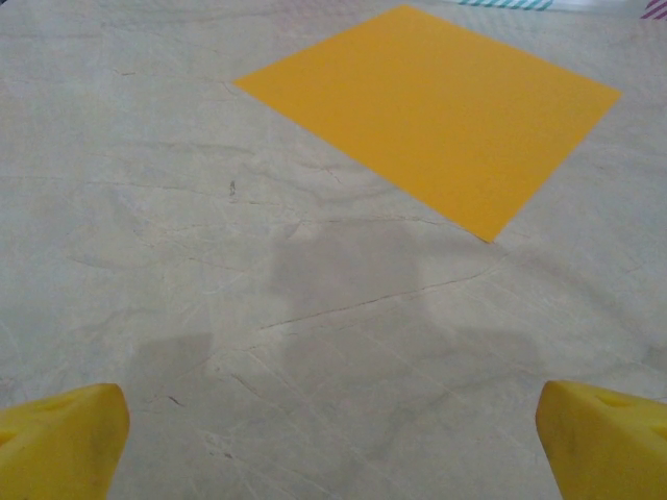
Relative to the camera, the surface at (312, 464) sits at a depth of 13.5 cm.
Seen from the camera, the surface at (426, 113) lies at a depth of 26.4 cm.
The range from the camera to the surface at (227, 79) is 27.8 cm.
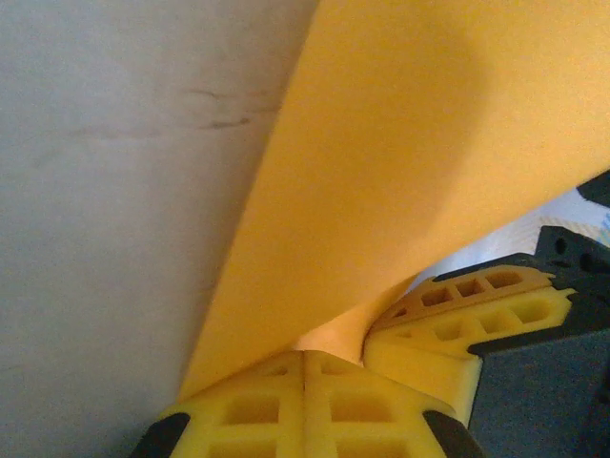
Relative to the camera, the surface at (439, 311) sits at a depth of 12.7 cm.
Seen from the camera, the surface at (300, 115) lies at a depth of 7.2 cm.
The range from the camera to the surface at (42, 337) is 4.5 cm.
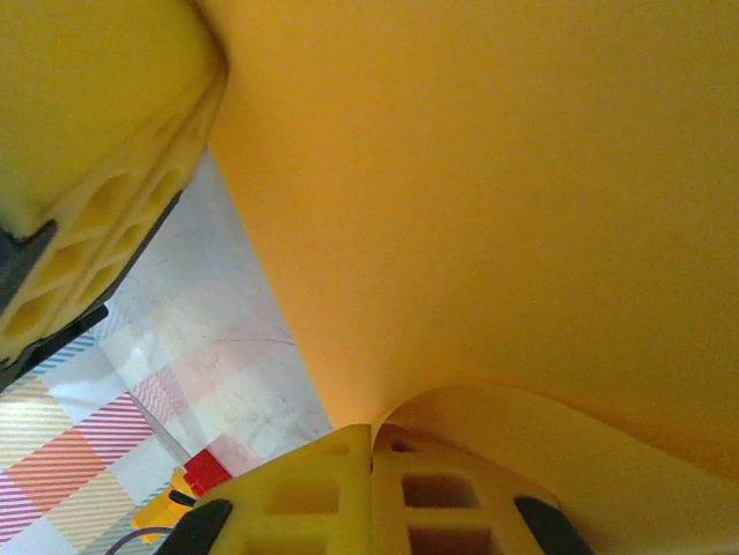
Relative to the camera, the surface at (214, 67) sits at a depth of 7.0 cm.
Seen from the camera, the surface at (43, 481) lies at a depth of 59.5 cm.
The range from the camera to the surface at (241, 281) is 11.7 cm.
